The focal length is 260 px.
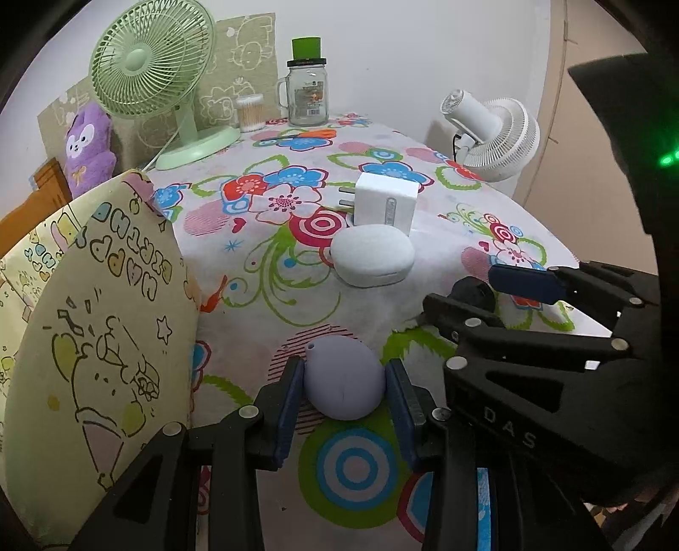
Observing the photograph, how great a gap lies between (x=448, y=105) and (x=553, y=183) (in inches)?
26.82

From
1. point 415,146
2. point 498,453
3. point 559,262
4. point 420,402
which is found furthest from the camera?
point 415,146

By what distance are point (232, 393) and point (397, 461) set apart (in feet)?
0.286

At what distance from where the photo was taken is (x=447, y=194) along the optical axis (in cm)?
24.3

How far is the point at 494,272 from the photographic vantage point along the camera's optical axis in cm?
15.2

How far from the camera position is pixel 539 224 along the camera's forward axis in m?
0.223

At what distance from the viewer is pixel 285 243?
189mm

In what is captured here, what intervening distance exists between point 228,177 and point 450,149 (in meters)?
0.776

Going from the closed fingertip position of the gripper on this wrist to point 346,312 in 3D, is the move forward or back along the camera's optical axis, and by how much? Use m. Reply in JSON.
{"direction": "forward", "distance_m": 0.020}

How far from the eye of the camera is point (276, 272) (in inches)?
6.74

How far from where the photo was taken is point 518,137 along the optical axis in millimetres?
440

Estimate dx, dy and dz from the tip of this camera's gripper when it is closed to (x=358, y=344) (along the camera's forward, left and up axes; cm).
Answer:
(-0.6, -0.8, 1.1)

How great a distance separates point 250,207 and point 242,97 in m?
0.370

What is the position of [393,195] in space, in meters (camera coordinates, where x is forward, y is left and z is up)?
(0.172, -0.036, 0.072)

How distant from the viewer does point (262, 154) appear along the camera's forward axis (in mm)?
318

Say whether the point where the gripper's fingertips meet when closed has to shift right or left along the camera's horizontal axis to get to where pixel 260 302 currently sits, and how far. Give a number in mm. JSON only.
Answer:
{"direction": "left", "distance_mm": 50}

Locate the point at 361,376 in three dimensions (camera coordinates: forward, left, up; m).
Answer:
(0.113, -0.009, -0.036)

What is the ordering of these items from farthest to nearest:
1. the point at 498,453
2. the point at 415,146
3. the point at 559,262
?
1. the point at 415,146
2. the point at 559,262
3. the point at 498,453

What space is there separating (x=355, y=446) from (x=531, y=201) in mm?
1301

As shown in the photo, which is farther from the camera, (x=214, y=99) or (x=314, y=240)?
(x=214, y=99)

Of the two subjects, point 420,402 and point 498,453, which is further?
point 420,402

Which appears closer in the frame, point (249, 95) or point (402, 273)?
point (402, 273)

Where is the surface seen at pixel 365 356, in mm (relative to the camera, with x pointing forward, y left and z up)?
(120, -11, -28)

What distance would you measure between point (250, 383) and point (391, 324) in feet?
0.274

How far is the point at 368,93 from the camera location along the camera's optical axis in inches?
20.23

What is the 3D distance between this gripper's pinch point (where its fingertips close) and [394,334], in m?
0.034

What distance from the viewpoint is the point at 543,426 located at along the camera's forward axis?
0.042m
